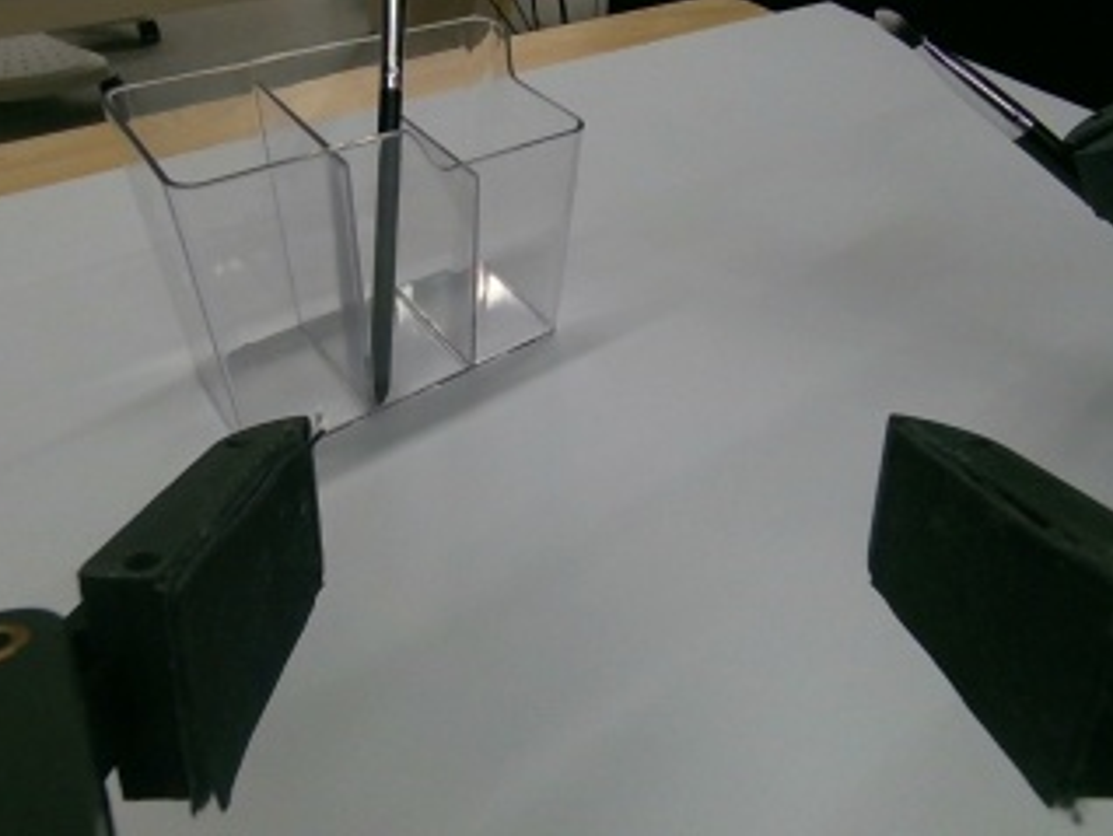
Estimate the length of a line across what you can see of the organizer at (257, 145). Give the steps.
Actual size ≈ 11.3 cm
Edges: (320, 48), (436, 382)
Size in pixels = √((436 - 320)² + (382 - 48)²) = 354 px
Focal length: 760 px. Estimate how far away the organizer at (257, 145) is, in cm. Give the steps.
Distance from the camera = focal length × actual size / size in pixels = 760 × 11.3 / 354 = 24.3 cm
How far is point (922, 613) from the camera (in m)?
0.088
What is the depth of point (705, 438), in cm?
26.8
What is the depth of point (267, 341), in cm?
21.8
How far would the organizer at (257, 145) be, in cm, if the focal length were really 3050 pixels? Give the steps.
Distance from the camera = focal length × actual size / size in pixels = 3050 × 11.3 / 354 = 97.4 cm
